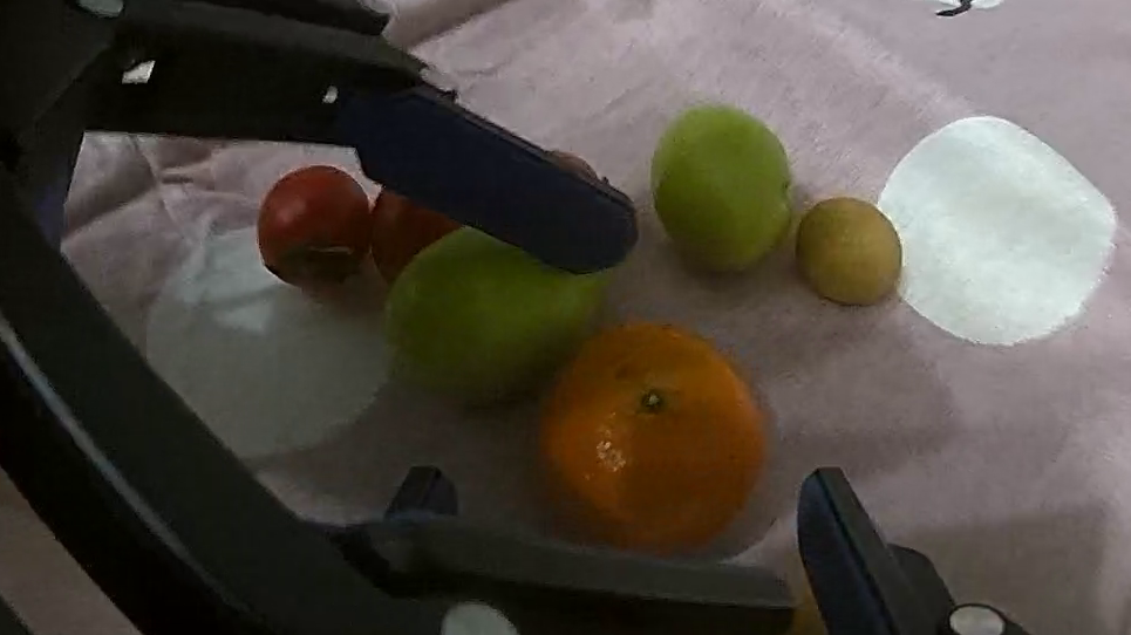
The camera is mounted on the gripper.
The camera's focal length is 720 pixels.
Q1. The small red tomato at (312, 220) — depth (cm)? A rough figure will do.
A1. 15 centimeters

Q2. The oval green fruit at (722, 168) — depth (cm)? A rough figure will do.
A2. 17 centimeters

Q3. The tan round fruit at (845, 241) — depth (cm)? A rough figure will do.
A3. 17 centimeters

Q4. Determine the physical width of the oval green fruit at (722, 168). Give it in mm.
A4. 33 millimeters

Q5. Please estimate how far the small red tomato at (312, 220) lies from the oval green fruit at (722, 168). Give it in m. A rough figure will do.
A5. 0.10 meters

